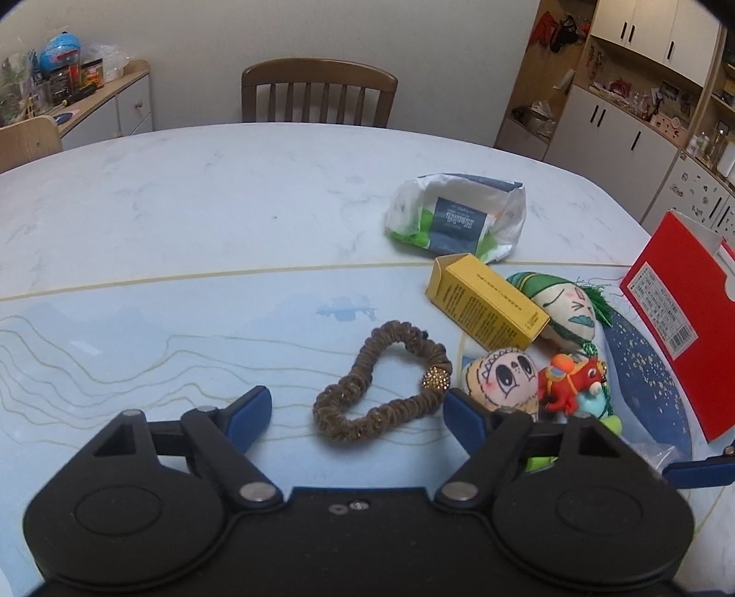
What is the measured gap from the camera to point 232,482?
0.060 m

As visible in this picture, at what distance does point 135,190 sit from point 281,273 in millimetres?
198

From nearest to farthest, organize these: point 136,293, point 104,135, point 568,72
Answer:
point 136,293 → point 104,135 → point 568,72

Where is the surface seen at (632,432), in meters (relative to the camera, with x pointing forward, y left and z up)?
(0.179, -0.197, -0.086)

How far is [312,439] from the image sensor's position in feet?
0.504

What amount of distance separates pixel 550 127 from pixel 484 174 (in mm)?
2494

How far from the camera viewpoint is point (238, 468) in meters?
0.066

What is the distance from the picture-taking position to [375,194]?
1.026ft

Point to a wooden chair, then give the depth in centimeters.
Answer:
[320, 71], 78.7 centimeters

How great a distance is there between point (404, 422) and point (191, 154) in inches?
13.97

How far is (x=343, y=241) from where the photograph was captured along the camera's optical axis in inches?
10.06

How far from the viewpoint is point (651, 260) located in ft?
0.825

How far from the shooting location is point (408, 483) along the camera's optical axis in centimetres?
14.5

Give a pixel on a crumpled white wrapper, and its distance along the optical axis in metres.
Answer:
[459,218], 0.237 metres

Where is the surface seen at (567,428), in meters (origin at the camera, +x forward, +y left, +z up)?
(0.083, -0.060, -0.033)

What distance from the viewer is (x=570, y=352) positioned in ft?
0.635

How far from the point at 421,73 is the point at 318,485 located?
4.032 ft

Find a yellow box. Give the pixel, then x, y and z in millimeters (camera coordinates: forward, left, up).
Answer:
(486, 307), at (193, -74, 4)

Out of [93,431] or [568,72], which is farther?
[568,72]

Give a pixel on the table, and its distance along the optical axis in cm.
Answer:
[206, 206], 26.2 cm

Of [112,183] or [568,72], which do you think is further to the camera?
[568,72]

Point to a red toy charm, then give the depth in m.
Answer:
[570, 381], 0.170 m

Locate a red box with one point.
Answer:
(675, 316)
